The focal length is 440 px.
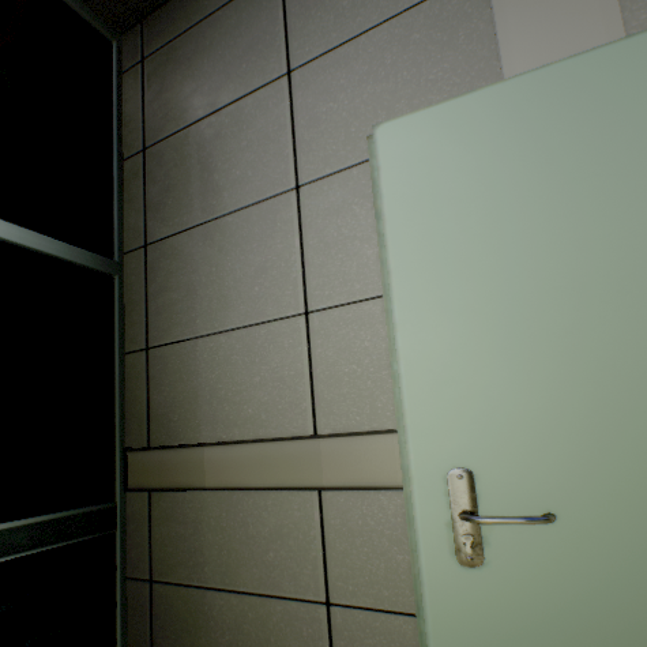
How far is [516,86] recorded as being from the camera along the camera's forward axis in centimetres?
120

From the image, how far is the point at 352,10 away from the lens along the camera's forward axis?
5.68 feet

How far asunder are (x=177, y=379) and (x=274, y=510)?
690mm

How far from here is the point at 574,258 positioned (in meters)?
1.06

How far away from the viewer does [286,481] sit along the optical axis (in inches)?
56.2

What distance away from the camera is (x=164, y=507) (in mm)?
1704

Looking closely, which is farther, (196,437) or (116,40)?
(116,40)

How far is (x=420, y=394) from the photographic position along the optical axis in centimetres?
111

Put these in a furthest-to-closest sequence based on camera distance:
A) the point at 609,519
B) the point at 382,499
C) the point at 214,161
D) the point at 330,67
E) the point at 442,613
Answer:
the point at 214,161 > the point at 330,67 > the point at 382,499 > the point at 442,613 > the point at 609,519

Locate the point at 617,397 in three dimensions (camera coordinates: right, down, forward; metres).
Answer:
(0.64, 0.17, 0.96)

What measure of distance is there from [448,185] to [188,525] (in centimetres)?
150

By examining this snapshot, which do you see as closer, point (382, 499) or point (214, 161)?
point (382, 499)

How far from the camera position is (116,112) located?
88.3 inches

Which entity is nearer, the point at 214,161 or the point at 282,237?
the point at 282,237

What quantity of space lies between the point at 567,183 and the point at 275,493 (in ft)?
4.12

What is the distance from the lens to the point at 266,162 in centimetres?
179

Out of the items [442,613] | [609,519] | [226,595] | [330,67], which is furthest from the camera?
[330,67]

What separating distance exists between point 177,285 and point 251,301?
413 mm

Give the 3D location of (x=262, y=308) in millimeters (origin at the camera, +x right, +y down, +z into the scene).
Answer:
(-237, -49, 1666)

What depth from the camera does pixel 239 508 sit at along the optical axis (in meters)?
1.54

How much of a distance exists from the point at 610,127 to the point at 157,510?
193 centimetres

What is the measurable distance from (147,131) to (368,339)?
157 cm

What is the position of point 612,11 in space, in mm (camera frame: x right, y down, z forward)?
(768, -823, 1296)
